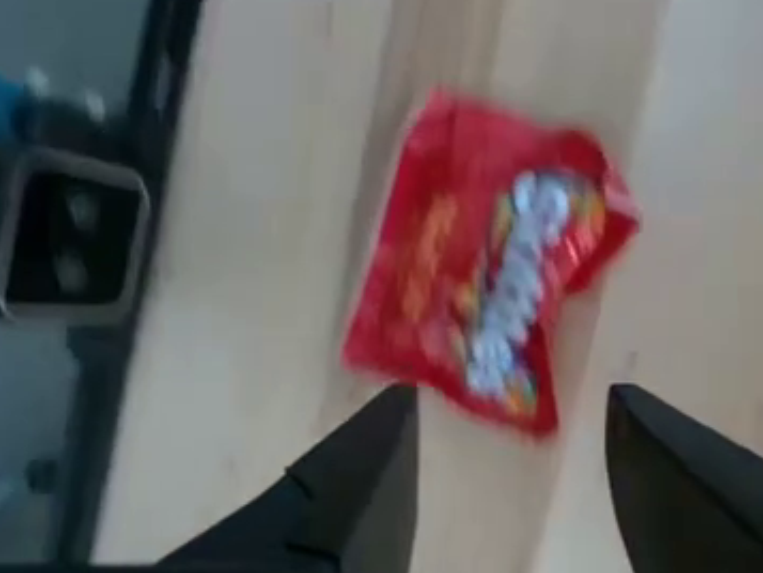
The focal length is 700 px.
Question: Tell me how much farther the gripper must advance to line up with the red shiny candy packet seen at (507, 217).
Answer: around 8.2 cm

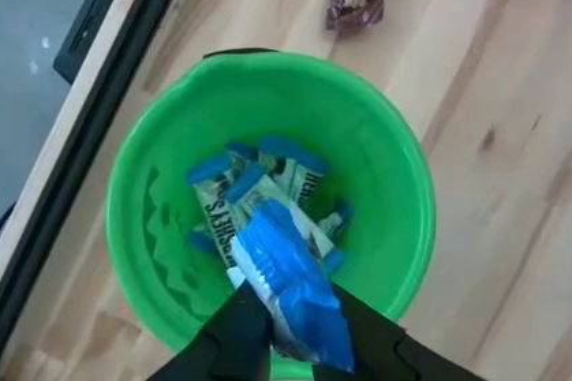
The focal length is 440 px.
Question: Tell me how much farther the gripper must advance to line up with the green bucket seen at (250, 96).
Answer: around 16.7 cm

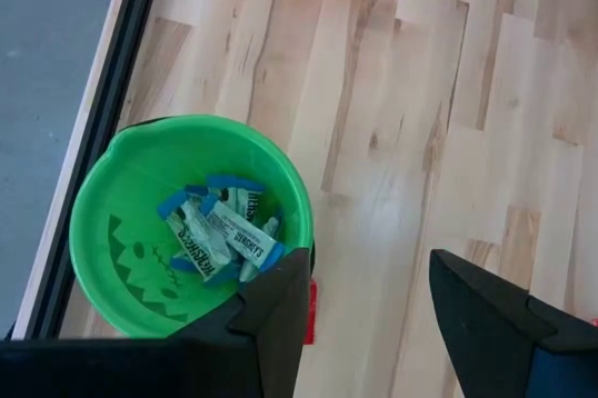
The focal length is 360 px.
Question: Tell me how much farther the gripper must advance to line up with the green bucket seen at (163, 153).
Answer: around 18.5 cm

